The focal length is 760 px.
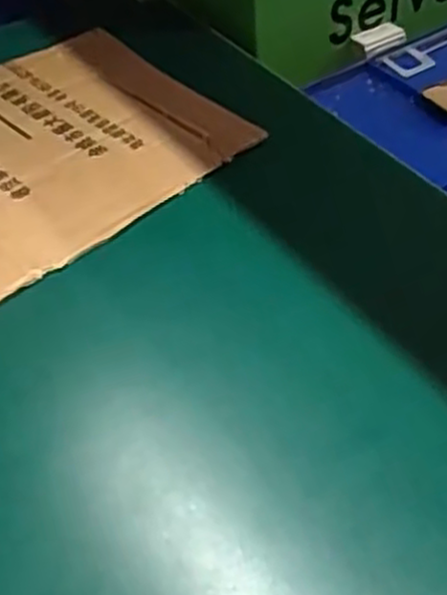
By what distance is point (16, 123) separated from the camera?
35.01 inches

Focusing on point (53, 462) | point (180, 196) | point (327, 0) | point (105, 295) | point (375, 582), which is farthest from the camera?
point (327, 0)

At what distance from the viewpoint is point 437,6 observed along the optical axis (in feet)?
3.893

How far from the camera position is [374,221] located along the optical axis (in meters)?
0.959

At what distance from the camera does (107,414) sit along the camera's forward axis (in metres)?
0.627

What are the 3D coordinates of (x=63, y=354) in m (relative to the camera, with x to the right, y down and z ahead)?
(-0.131, 0.048, 0.672)

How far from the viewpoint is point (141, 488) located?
574mm

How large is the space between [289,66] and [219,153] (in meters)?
0.402

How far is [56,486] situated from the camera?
58.4 centimetres

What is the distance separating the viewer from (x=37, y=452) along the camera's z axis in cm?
60.9

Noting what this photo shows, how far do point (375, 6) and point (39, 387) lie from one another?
790 millimetres

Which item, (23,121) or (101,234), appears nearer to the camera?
(101,234)

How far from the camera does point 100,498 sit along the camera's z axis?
57.3cm

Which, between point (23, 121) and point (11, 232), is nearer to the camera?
point (11, 232)

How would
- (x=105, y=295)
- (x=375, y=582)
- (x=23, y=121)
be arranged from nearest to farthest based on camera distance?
(x=375, y=582)
(x=105, y=295)
(x=23, y=121)

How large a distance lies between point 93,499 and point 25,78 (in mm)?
569

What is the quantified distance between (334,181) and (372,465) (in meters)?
0.470

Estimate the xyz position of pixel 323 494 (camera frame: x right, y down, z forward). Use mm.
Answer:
(74, 144, 554)

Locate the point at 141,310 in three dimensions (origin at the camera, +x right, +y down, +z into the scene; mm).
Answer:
(-69, 11, 689)

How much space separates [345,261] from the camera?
98.6 cm

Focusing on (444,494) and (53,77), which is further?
(53,77)

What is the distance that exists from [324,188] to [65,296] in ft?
1.253

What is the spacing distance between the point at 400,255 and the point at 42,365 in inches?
19.15
